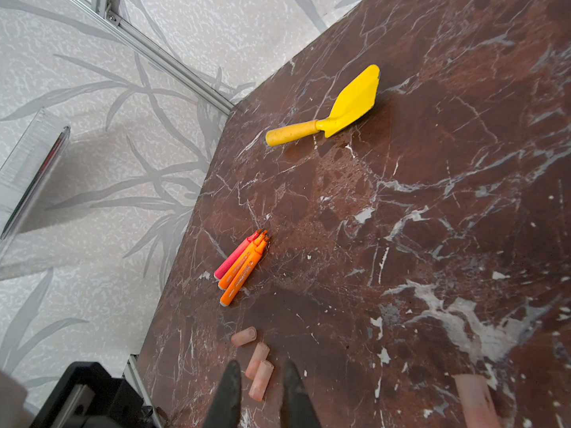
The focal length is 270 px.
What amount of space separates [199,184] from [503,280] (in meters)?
0.75

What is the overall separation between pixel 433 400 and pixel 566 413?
0.06 m

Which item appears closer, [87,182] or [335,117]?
[335,117]

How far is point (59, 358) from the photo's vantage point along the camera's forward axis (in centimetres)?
55.9

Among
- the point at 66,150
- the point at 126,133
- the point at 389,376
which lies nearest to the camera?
the point at 389,376

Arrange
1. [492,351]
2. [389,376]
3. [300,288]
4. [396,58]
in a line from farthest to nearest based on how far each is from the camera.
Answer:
[396,58] > [300,288] > [389,376] > [492,351]

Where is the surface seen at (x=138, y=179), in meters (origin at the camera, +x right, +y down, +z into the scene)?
(-0.402, -0.088, 0.690)

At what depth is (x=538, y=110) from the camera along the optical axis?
0.21 meters

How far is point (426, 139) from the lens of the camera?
0.27 metres

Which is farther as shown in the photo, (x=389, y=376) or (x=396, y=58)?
(x=396, y=58)

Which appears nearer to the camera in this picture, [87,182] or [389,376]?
[389,376]

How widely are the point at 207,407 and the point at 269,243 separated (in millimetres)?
226

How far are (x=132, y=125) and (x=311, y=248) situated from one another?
63.4 cm

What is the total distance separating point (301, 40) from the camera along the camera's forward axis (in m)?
0.59

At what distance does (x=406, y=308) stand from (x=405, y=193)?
99mm

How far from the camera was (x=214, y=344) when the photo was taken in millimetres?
393

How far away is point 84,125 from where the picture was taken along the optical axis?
61.6cm

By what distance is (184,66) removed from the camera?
755 millimetres

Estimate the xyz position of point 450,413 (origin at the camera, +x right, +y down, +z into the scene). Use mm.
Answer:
(102, 118, 177)

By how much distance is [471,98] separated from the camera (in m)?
0.25

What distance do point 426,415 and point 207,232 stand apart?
1.594ft

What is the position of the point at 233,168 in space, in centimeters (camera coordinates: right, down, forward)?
(-12.5, -9.7, 61.3)

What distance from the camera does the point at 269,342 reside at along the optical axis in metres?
0.31
